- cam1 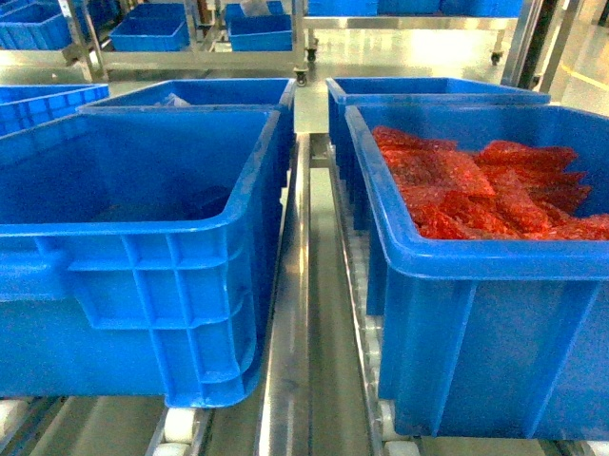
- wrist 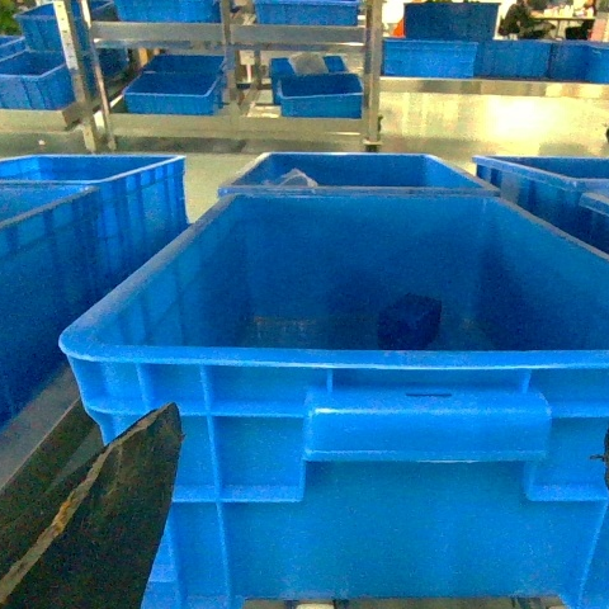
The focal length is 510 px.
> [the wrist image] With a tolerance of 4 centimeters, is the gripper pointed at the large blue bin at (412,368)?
No.
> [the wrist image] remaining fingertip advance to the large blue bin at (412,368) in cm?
9.6 centimeters.
